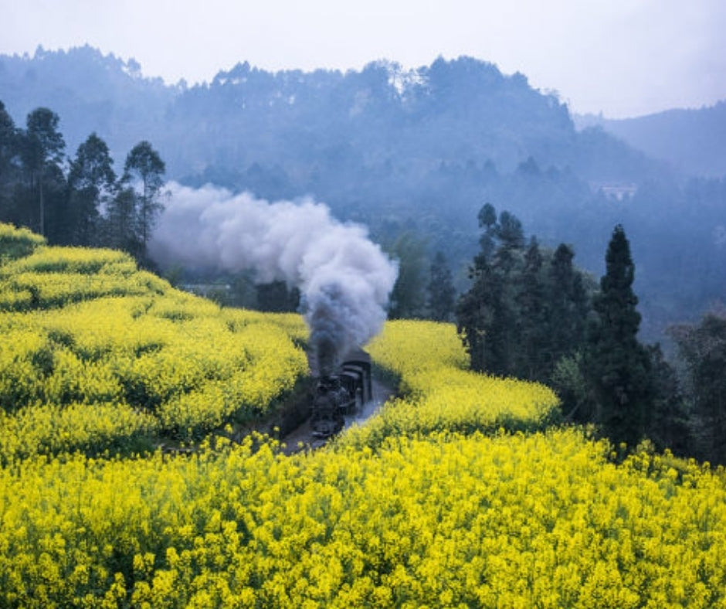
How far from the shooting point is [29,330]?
3102 cm

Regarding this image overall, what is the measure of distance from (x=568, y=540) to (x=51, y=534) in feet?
32.1

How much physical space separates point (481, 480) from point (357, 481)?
3.24m

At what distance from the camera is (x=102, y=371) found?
27047 millimetres

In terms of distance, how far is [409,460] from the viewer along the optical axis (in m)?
19.0

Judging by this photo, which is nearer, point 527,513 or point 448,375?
point 527,513

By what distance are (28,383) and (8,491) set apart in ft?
35.8

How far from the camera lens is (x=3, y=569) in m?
11.8

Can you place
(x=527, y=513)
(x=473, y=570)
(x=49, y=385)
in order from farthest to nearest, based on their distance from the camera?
(x=49, y=385), (x=527, y=513), (x=473, y=570)

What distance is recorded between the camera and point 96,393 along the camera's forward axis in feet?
82.5

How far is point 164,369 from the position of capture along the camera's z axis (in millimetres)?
28297

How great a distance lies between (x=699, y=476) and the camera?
1947cm

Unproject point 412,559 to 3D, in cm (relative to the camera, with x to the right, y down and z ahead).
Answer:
(88, 448, 1232)

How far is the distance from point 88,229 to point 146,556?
5688cm

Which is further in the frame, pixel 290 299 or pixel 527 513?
pixel 290 299

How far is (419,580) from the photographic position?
12156mm

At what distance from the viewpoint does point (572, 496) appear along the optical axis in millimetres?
16922

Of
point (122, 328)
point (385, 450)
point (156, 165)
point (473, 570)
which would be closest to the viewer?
point (473, 570)

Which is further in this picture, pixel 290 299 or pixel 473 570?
pixel 290 299

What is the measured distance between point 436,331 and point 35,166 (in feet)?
115

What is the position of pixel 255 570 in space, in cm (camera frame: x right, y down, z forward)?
(-187, 462, 1216)

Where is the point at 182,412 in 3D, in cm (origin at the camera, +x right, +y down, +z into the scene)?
(-637, 381, 2478)

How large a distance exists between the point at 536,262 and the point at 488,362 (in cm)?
614
